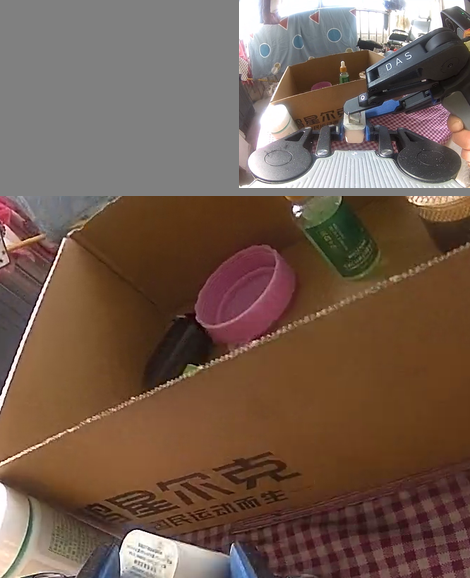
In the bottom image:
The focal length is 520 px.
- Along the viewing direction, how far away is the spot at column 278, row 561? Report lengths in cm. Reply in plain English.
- The distance between the lens and the spot at column 278, row 561 is 23.3cm.
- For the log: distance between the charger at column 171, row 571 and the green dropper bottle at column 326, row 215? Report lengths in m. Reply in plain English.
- The straight-line distance between the charger at column 171, row 571 and the green dropper bottle at column 326, row 215 is 0.207m.
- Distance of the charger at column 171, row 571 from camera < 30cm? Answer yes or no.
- Yes.
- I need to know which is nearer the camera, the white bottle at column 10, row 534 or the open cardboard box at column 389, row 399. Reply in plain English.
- Weighing the white bottle at column 10, row 534 against the open cardboard box at column 389, row 399 for camera distance, the nearer is the open cardboard box.
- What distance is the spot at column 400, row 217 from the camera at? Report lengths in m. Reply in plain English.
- From where the picture was taken, the spot at column 400, row 217 is about 0.303m away.
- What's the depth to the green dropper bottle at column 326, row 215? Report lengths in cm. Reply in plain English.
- The green dropper bottle at column 326, row 215 lies at roughly 26.7cm from the camera.
